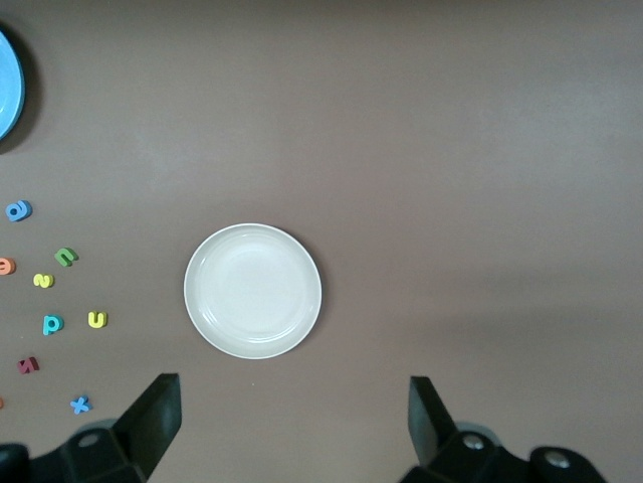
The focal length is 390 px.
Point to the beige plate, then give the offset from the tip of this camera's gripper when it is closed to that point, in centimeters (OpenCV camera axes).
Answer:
[252,290], offset (-9.5, 1.0, 41.1)

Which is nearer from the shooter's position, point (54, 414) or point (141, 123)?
point (141, 123)

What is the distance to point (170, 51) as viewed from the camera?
544mm

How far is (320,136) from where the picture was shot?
0.55 m

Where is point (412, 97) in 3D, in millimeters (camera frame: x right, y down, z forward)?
(122, -201, 535)

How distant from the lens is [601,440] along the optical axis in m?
0.58

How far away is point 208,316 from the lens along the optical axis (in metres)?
0.58

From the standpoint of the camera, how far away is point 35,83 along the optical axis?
1.831 ft

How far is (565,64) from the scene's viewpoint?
52.1cm

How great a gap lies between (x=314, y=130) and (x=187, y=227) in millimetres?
234

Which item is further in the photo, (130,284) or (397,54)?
(130,284)

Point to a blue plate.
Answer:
[9,82]

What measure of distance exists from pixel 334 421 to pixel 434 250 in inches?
11.94

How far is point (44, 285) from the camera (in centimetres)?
58.6

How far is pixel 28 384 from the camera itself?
2.019 ft

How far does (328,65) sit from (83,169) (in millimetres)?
387

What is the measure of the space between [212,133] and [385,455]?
0.55m

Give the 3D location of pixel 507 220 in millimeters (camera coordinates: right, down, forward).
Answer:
(260, -31, 549)

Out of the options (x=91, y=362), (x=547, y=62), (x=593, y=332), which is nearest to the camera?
(x=547, y=62)
